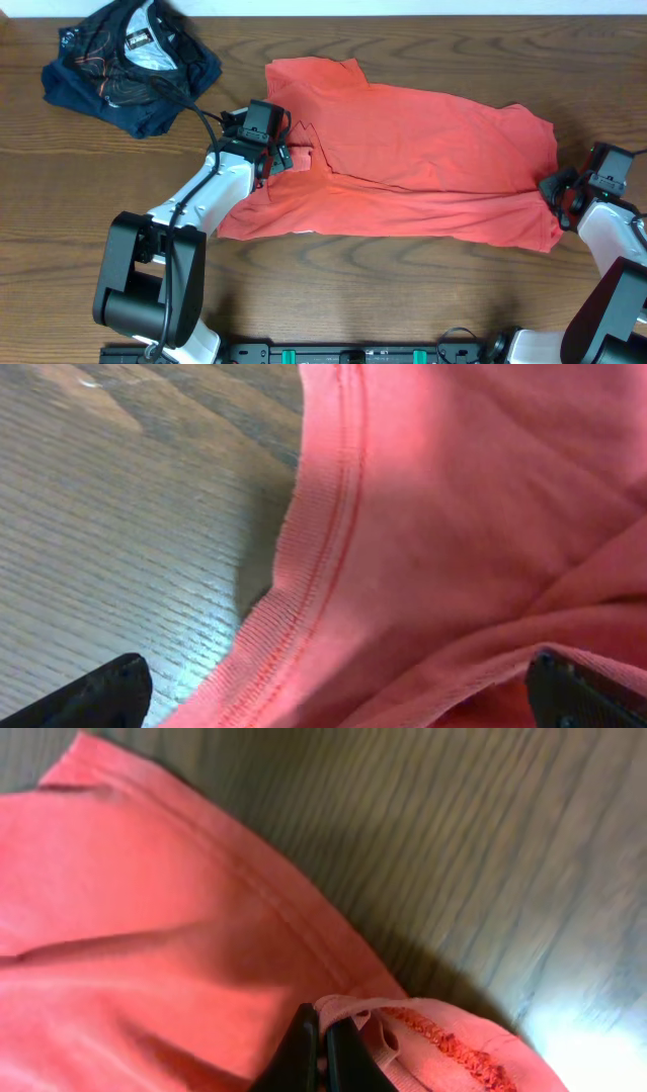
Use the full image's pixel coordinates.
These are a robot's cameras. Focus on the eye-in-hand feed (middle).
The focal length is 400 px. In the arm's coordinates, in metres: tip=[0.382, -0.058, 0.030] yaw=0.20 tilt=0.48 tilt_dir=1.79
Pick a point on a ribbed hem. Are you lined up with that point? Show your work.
Ribbed hem: at (313, 557)
Where the gripper would land: (337, 635)
Error right in the picture ≈ -0.008 m
Error up in the picture ≈ 0.026 m
Picture right, in the arm's axes = (cos(yaw), sin(yaw)) = (cos(0.20), sin(0.20)) = (0.980, 0.199)
Picture up, in the arm's axes = (-sin(yaw), cos(yaw)) = (-0.199, 0.980)
Move = error right × picture right + error up × picture up = -0.008 × (0.980, 0.199) + 0.026 × (-0.199, 0.980) = (-0.013, 0.024) m
Target = tip + move = (0.382, -0.058) + (-0.013, 0.024) = (0.369, -0.034) m
Distance to move = √((-0.013)² + 0.024²) = 0.027 m
Lined up (within 0.02 m)? 0.027 ≥ 0.02, so no
